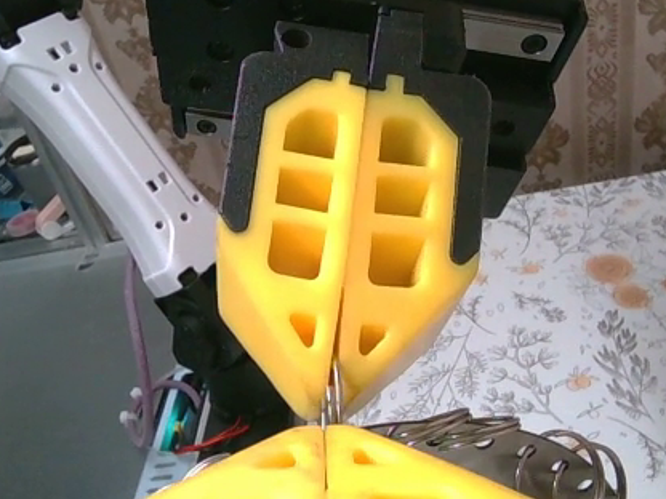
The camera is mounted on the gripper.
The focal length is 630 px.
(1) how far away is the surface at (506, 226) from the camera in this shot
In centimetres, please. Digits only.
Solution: 64.8
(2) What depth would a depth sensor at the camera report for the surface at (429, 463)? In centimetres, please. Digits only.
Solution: 7.9
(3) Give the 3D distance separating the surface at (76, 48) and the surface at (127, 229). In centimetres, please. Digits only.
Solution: 12.5
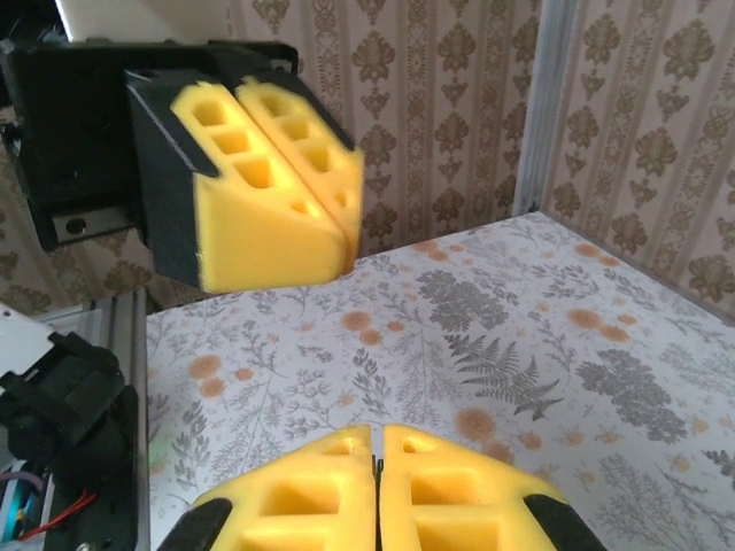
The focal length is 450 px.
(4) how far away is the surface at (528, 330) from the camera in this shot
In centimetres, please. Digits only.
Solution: 58.3
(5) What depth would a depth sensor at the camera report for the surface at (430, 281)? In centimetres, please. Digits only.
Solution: 68.4
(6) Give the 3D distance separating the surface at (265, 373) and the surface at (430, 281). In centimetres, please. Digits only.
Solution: 28.1
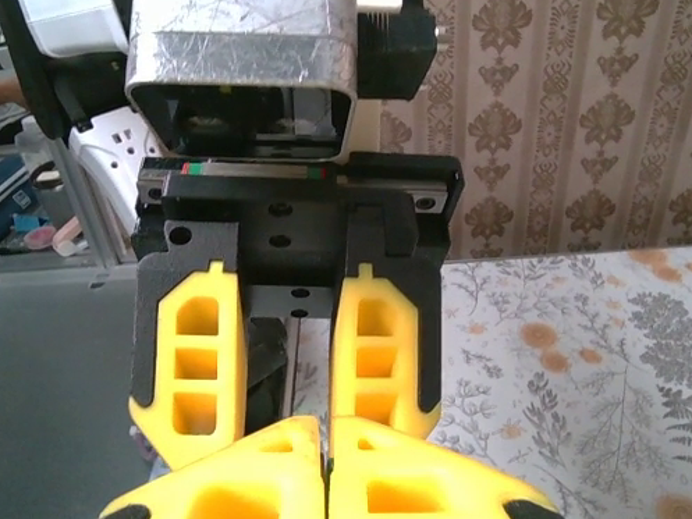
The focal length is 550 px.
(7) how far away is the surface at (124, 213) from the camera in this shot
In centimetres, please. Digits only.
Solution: 43.6
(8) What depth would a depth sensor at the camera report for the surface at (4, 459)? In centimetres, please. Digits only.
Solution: 53.4
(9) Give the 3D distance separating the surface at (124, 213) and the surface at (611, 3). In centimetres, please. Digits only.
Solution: 58.0
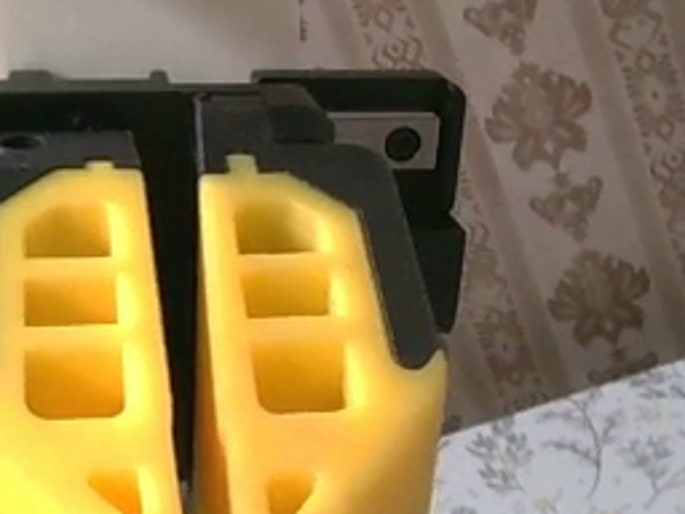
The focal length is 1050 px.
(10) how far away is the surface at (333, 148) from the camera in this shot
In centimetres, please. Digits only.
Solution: 14.3
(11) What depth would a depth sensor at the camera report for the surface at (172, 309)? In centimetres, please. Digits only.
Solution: 16.1
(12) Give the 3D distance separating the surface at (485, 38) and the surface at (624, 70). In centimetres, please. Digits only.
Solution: 9.1
